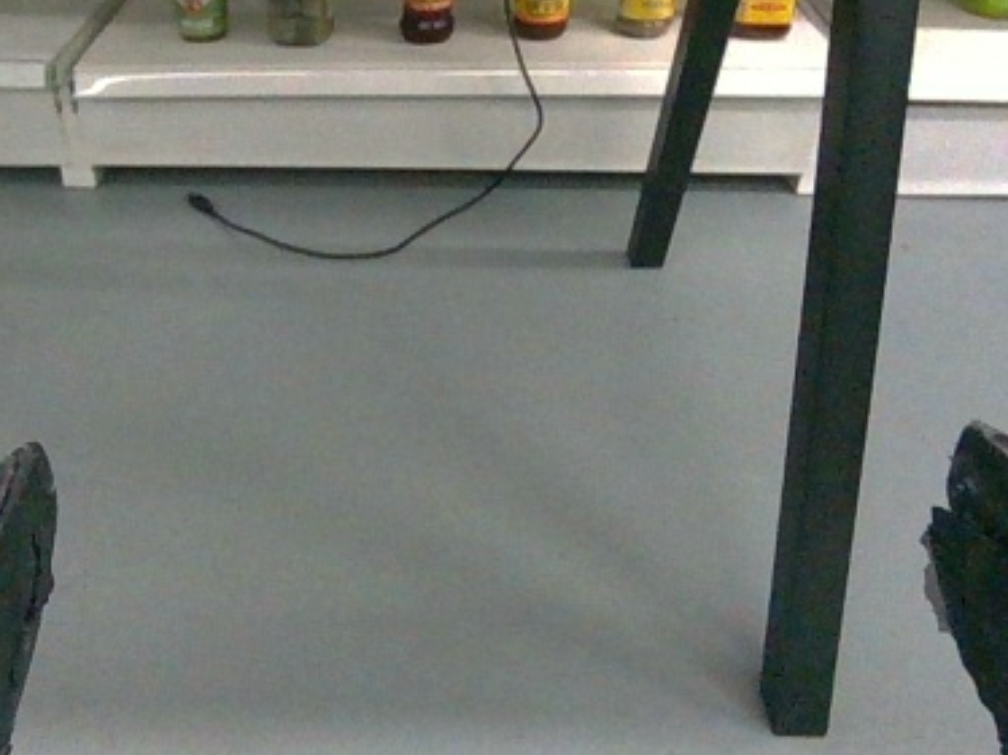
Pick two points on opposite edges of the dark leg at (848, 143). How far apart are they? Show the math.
Real size: about 4.3 cm
Opposite edges: (819, 140), (899, 149)
Size in the image = sqrt((899 - 819)^2 + (149 - 140)^2) = 81 px
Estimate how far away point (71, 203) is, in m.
1.30
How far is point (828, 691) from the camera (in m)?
0.69
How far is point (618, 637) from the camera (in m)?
0.76
